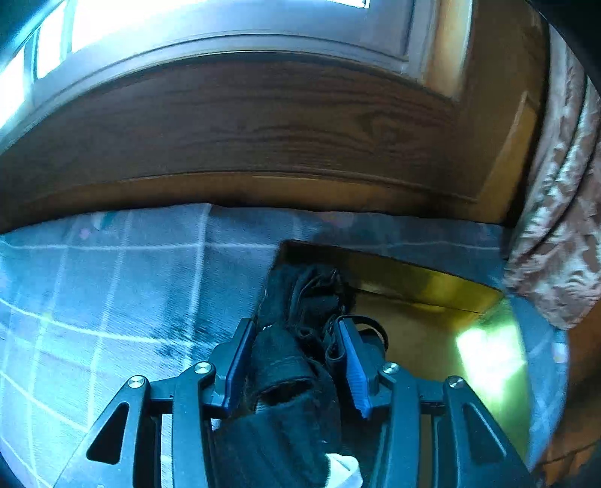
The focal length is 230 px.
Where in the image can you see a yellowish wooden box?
(413, 319)

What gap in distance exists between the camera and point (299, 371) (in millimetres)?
86

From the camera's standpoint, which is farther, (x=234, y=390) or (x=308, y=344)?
(x=308, y=344)

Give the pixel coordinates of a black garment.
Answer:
(286,360)

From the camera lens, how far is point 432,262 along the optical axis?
272 mm

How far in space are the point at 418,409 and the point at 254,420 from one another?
0.183 ft

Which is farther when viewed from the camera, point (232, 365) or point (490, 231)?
point (490, 231)

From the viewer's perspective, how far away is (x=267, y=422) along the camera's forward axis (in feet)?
0.223

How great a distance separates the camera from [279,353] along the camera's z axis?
9.5 centimetres

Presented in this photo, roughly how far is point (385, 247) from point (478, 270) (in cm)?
17.2

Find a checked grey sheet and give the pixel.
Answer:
(113, 281)

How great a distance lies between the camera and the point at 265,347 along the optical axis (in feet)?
0.328

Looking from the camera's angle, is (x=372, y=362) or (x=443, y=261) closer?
(x=372, y=362)

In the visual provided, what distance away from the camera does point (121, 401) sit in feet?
0.162

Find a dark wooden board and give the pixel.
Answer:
(244, 124)

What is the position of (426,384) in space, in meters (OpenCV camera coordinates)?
(0.049, 0.047, 0.068)

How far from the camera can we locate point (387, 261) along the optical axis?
0.602ft

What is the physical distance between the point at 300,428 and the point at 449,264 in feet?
0.998

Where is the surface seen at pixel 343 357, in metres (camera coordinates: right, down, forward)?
(0.021, 0.043, 0.094)

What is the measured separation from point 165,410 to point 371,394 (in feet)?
0.244

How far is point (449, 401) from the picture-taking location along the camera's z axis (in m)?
0.054
